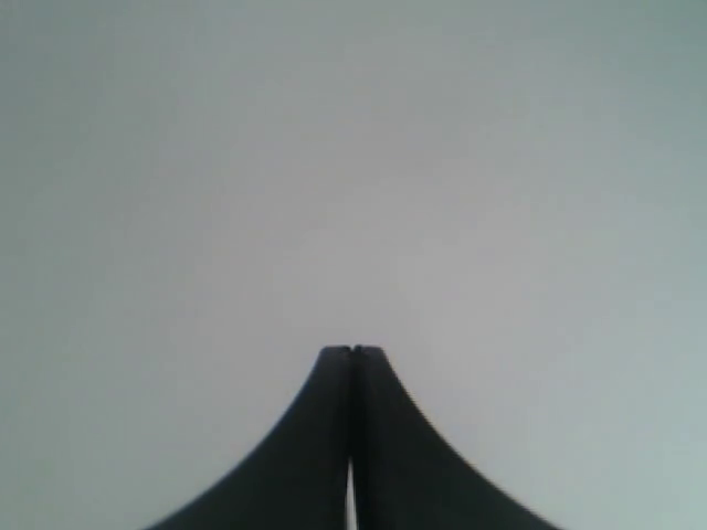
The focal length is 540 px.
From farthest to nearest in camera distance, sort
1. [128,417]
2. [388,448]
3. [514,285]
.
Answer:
[128,417] → [514,285] → [388,448]

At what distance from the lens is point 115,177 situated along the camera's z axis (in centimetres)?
53.4

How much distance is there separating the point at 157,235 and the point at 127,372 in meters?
0.140

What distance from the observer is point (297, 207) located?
1.684ft

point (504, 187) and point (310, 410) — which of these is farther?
point (504, 187)

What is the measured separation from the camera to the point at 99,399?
54.9cm

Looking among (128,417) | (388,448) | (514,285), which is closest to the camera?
(388,448)

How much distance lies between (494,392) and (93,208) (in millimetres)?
420

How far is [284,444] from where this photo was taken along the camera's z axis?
0.080 m

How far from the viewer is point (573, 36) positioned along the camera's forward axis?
50.2 cm

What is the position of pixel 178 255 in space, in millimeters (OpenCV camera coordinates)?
(-169, 14, 532)

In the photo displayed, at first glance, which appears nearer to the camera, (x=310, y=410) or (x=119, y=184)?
(x=310, y=410)

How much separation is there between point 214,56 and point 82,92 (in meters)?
0.135

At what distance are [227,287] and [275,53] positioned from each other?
23.0 centimetres

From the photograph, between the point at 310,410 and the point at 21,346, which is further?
the point at 21,346

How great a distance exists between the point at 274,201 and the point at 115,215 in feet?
0.530

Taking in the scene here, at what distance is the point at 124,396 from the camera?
545 mm

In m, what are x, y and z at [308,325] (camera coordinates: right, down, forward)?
(-0.040, 0.079, 0.511)

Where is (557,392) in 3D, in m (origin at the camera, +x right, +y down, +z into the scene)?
(0.180, 0.132, 0.478)

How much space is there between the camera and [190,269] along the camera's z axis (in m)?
0.531

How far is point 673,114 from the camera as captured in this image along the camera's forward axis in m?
0.492

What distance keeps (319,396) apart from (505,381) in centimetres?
42.3

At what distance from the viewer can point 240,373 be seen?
1.731ft
